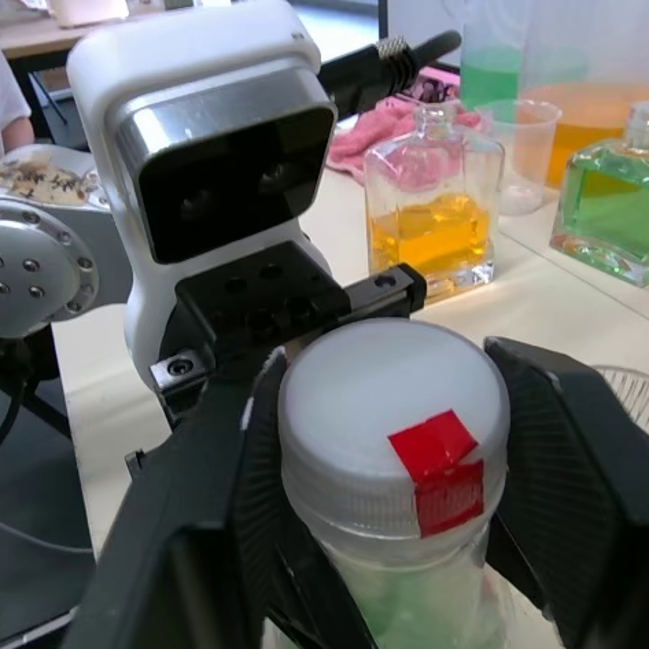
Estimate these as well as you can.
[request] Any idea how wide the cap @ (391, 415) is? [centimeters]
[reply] 3.3 centimeters
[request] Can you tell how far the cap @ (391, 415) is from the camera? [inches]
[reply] 3.2 inches
